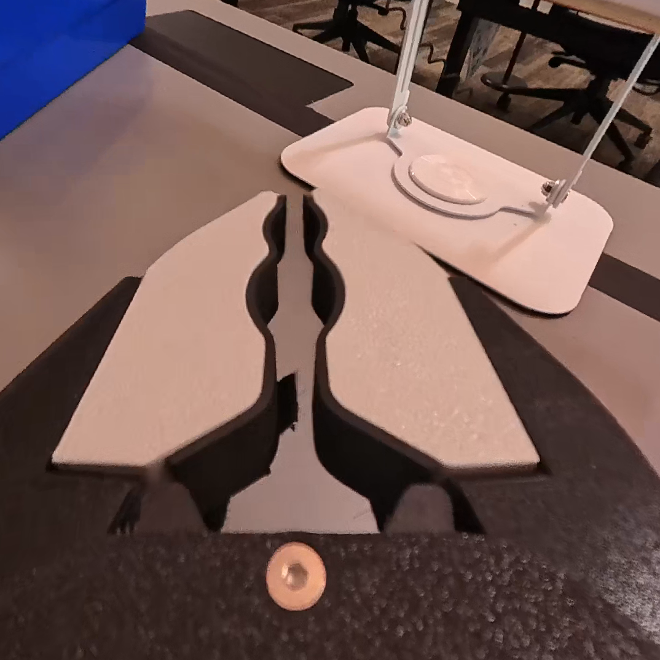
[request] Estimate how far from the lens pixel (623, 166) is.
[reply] 196.9 centimetres
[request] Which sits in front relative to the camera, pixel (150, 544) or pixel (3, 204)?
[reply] Pixel (150, 544)
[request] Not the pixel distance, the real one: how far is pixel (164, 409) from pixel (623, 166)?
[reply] 234.0 centimetres
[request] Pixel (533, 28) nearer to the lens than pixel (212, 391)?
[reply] No
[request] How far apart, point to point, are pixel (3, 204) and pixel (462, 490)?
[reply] 30.7 centimetres
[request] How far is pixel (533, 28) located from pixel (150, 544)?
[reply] 172.9 centimetres
